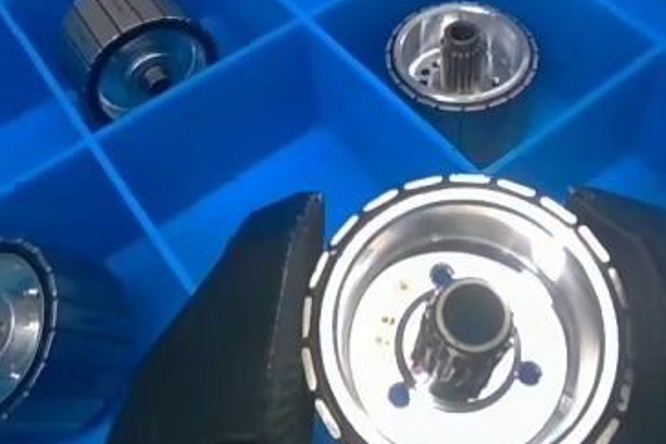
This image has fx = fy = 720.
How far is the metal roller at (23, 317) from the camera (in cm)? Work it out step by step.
Real size ≈ 3.5 cm
Endpoints: (23, 241), (23, 430)
Size in pixels = 430 − 241 = 189 px
Depth = focal length × real size / size in pixels = 720 × 3.5 / 189 = 13.3 cm
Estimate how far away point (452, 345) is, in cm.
8.0
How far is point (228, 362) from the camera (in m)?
0.072
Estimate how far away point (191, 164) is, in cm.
16.3
